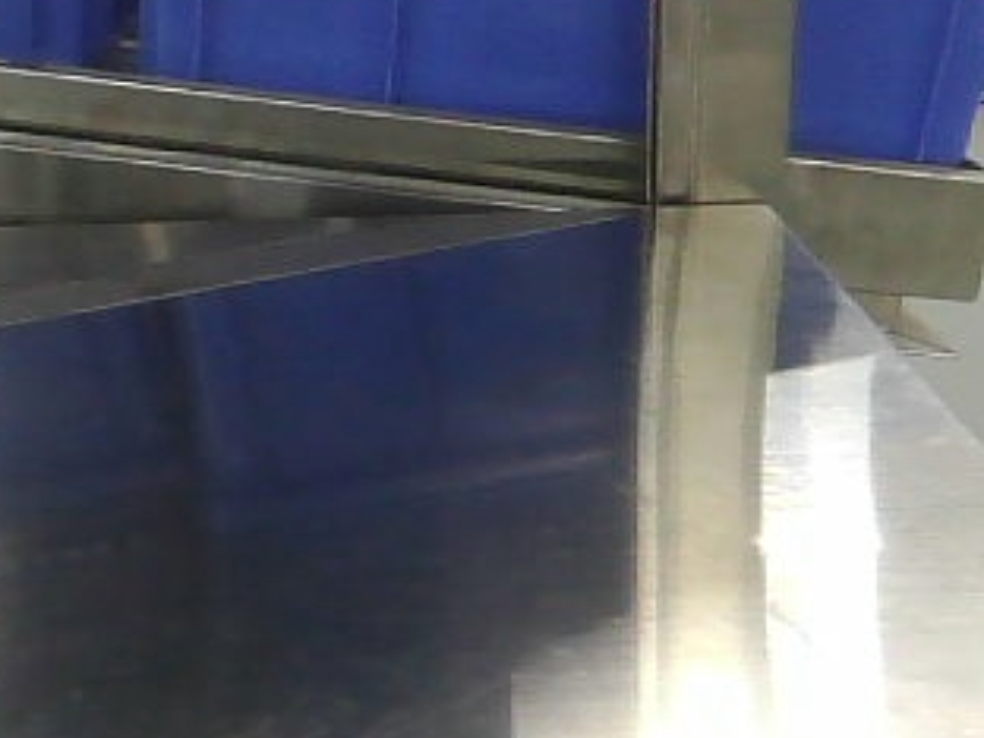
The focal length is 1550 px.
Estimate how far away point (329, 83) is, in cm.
82.8
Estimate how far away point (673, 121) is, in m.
0.761
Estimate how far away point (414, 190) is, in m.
0.808
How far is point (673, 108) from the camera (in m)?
0.760
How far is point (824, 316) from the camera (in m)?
0.915
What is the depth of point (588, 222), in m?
0.818
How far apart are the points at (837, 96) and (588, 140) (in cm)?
14.1
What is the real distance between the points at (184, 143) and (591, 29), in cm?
22.0
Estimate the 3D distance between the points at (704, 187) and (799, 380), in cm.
18.1
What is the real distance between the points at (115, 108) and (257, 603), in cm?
46.3
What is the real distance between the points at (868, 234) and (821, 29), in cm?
11.2
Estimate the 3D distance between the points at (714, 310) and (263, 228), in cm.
23.0
